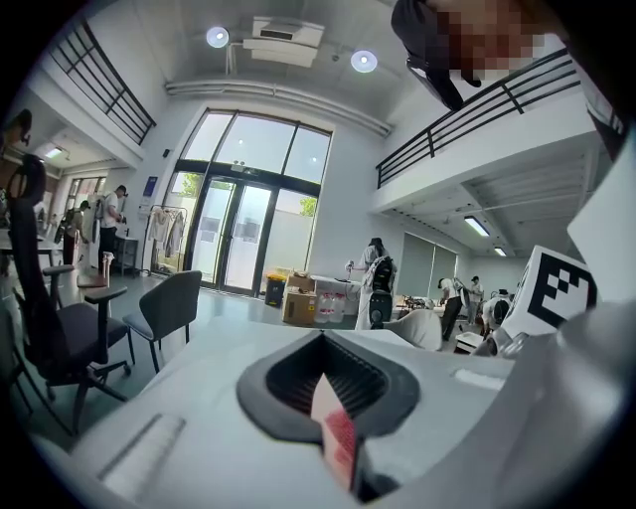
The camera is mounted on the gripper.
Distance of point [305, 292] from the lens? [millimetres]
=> about 2296 millimetres
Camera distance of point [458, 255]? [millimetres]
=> about 4186 millimetres
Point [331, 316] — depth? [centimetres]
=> about 239.6 centimetres
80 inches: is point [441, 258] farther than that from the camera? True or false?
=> true
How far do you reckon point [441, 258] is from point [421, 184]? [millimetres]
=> about 3273 millimetres
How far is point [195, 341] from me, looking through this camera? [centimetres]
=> about 28.9 centimetres
